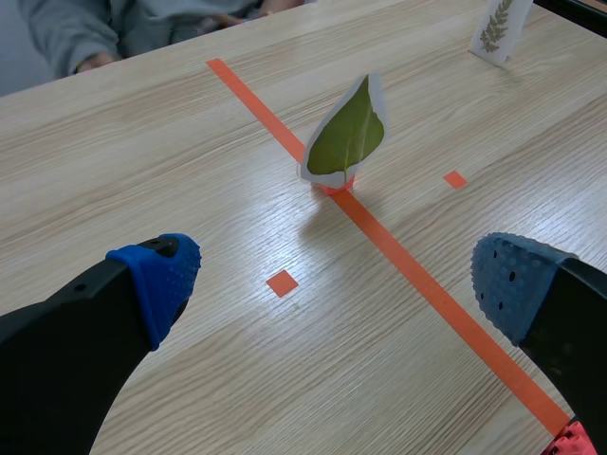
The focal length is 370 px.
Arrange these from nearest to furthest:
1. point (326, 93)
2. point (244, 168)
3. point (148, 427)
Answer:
point (148, 427), point (244, 168), point (326, 93)

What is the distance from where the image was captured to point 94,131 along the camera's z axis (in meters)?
0.409

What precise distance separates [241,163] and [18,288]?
226mm

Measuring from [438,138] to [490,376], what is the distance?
0.855ft

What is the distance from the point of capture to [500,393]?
10.94 inches

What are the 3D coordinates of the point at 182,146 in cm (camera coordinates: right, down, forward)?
(-13.4, -9.6, 40.2)

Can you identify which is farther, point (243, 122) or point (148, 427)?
point (243, 122)

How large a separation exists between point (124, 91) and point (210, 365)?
1.153 ft

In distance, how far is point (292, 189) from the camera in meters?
0.376

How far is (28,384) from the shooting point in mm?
63

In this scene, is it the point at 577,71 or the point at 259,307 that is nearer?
the point at 259,307

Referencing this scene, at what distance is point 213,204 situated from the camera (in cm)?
36.2

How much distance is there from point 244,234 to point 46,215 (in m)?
0.188

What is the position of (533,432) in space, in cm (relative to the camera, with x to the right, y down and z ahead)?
(16.3, 14.2, 26.4)

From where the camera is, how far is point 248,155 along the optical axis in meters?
0.398

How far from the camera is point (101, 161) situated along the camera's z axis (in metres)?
0.386

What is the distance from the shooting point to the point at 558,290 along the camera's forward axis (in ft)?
0.270

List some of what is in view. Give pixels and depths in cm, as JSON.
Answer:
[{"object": "fern card", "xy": [496, 28], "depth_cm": 48.3}]
